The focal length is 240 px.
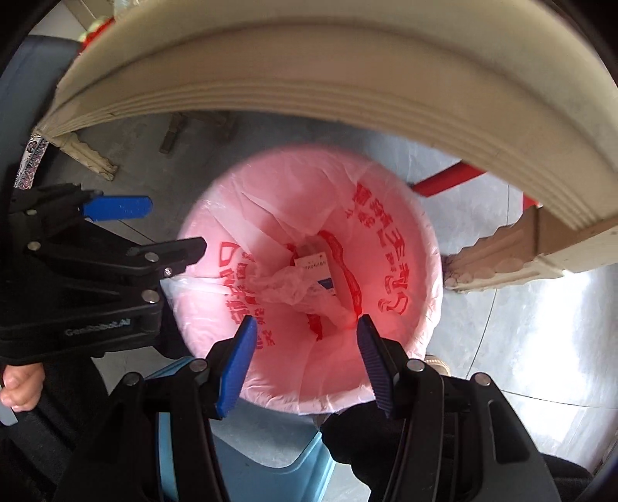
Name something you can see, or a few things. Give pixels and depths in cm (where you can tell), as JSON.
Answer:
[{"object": "carved leg", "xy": [491, 255], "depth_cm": 25.7}, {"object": "trash bin", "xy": [270, 182], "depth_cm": 26.2}, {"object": "light blue stool", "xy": [274, 486]}, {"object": "small white carton", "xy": [313, 265], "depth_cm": 44.7}, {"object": "crumpled clear plastic wrap", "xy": [286, 286]}]

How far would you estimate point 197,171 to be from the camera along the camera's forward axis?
0.582 metres

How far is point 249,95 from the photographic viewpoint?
13.4 centimetres

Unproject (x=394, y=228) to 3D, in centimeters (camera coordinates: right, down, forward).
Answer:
(9.6, -3.5, 24.4)

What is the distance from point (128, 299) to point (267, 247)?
0.950 ft

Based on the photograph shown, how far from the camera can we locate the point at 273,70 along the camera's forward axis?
0.097 meters

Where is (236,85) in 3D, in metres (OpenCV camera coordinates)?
(-0.046, -0.118, 0.123)

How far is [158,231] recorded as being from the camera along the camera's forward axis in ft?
1.863

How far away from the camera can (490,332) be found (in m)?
0.390

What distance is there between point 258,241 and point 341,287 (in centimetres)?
18.6

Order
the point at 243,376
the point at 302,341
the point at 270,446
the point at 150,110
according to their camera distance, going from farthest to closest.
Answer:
the point at 270,446 > the point at 302,341 > the point at 150,110 > the point at 243,376

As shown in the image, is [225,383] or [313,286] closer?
[225,383]

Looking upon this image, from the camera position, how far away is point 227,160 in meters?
0.571

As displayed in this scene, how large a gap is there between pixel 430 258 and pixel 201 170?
612mm

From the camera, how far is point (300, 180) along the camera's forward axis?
10.53 inches

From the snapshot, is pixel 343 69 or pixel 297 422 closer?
pixel 343 69

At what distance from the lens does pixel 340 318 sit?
1.327 feet

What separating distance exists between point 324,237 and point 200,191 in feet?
1.228
